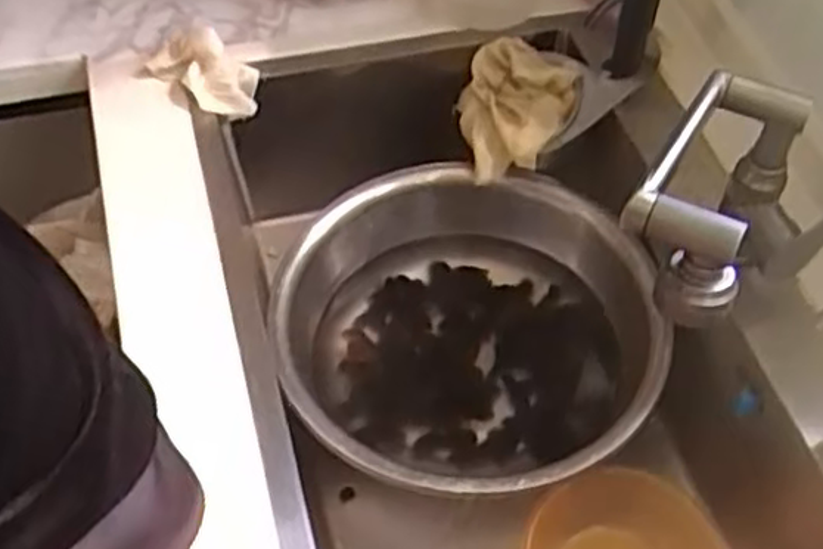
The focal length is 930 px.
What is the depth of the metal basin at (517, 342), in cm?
85.9
